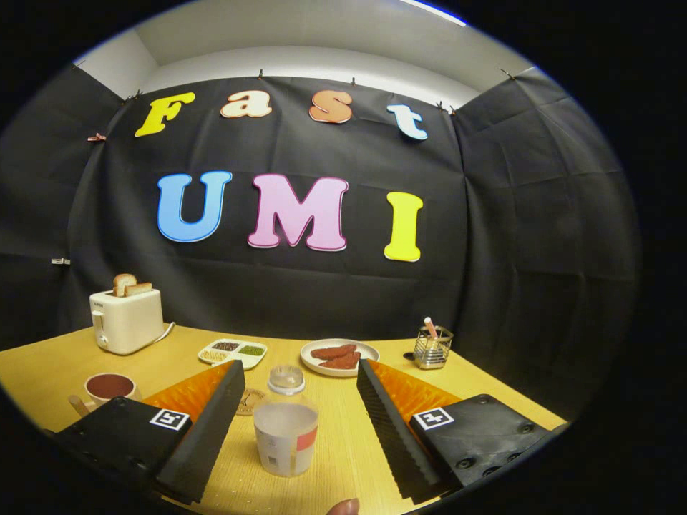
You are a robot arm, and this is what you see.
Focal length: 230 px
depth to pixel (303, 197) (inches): 31.0
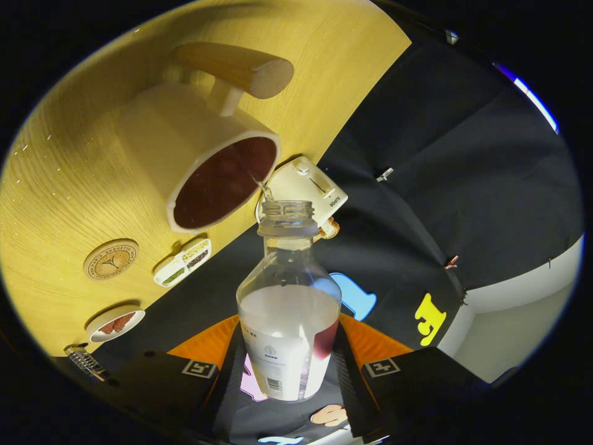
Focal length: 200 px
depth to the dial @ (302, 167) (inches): 19.0
